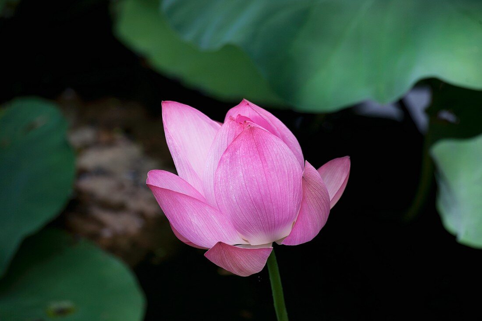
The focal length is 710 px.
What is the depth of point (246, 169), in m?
0.584
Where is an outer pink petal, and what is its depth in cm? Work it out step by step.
Position in the image: (259, 186)
Opposite edges: (251, 125), (266, 243)
Size in pixels = √((266 - 251)² + (243 - 125)²) = 119 px
Actual size ≈ 9.9 cm
Depth = focal length × actual size / size in pixels = 710 × 9.9 / 119 = 59.1 cm
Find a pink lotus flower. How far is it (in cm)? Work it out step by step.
Position in the image: (241, 185)
Opposite edges: (170, 153), (327, 218)
Size in pixels = √((327 - 170)² + (218 - 153)²) = 170 px
Actual size ≈ 14.2 cm
Depth = focal length × actual size / size in pixels = 710 × 14.2 / 170 = 59.3 cm
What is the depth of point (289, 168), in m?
0.586
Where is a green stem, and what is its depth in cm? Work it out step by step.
Position in the image: (277, 288)
Opposite edges: (273, 248), (282, 320)
Size in pixels = √((282 - 273)² + (320 - 248)²) = 73 px
Actual size ≈ 6.0 cm
Depth = focal length × actual size / size in pixels = 710 × 6.0 / 73 = 58.4 cm
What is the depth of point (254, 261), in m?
0.582
